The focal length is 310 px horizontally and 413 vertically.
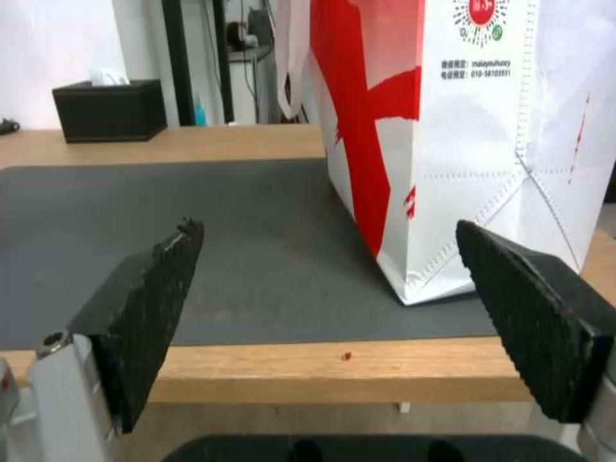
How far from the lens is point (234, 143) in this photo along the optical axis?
72.5 centimetres

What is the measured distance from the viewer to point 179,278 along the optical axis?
0.105 m

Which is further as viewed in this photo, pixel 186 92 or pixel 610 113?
pixel 186 92

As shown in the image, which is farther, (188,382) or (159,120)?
(159,120)

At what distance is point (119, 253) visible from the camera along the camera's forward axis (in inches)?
15.34

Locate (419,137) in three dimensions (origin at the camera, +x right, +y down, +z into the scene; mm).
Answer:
(92, -58, 254)

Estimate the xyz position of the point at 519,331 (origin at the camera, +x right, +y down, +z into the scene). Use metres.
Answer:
(0.063, 0.022, 0.092)

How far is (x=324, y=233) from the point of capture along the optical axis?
0.420m

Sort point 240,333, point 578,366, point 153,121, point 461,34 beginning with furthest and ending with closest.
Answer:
point 153,121 > point 240,333 > point 461,34 > point 578,366

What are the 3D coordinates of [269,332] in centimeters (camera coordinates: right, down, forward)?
(-3.7, 7.1, 29.5)

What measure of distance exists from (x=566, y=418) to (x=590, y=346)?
0.057ft

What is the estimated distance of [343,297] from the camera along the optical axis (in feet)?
1.075

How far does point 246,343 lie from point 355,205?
0.516 ft

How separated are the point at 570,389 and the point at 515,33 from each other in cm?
23.7

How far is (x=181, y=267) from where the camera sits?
10.6 centimetres

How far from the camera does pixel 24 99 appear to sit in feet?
2.743

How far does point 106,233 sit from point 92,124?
43.2 centimetres

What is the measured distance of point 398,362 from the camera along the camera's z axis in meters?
0.269

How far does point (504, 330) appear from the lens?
0.327 feet

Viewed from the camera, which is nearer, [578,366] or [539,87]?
[578,366]

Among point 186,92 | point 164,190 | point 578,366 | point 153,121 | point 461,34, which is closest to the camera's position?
point 578,366

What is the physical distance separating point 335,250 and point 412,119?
170 mm

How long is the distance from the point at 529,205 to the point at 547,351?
24.0 centimetres
